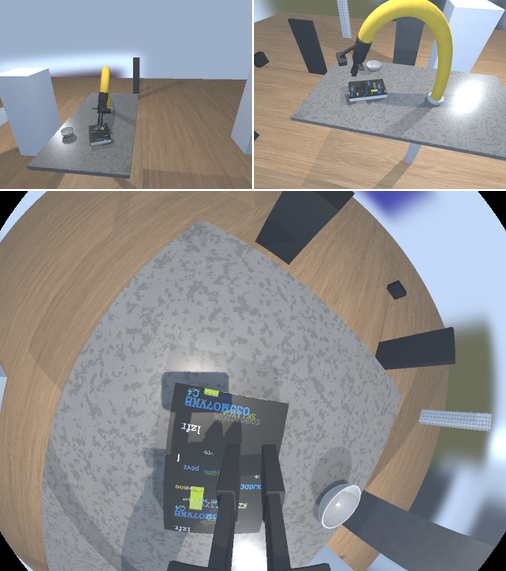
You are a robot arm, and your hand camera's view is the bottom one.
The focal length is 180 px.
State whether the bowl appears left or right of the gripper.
right
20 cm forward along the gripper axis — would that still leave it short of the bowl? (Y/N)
N
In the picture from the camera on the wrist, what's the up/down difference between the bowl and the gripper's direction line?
down: 25.0 cm
